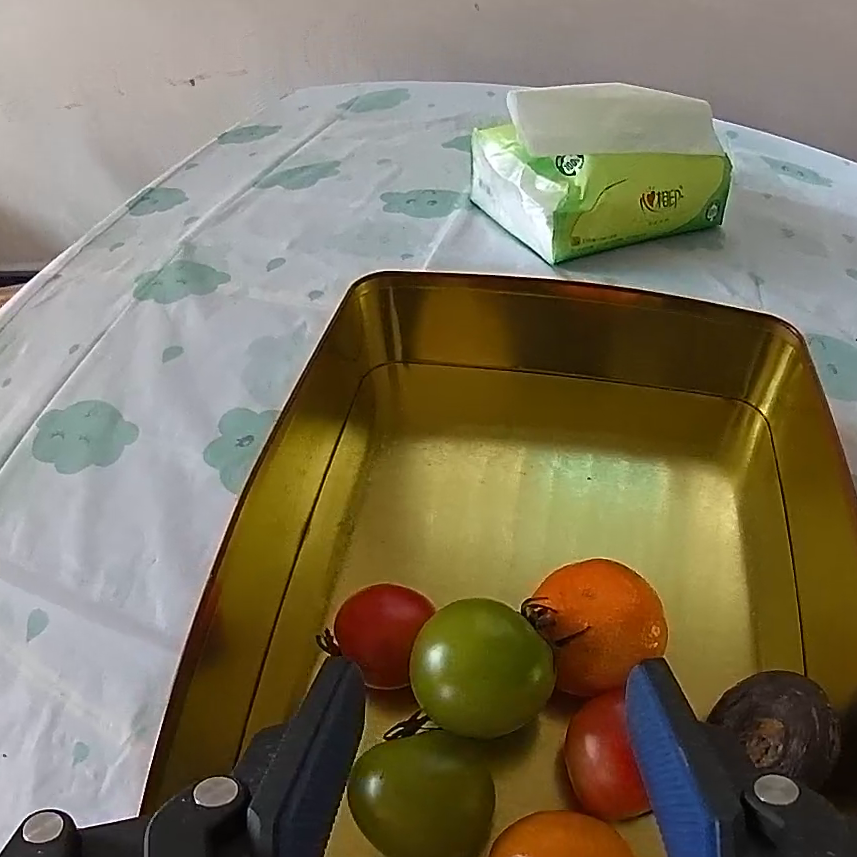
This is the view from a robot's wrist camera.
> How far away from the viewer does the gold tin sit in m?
0.236 m
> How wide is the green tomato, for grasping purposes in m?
0.034 m
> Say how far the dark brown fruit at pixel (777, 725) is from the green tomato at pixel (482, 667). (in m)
0.081 m
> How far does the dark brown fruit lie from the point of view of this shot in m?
0.145 m
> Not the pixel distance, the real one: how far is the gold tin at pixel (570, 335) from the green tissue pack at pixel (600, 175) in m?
0.117 m
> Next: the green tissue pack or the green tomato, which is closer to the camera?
The green tomato
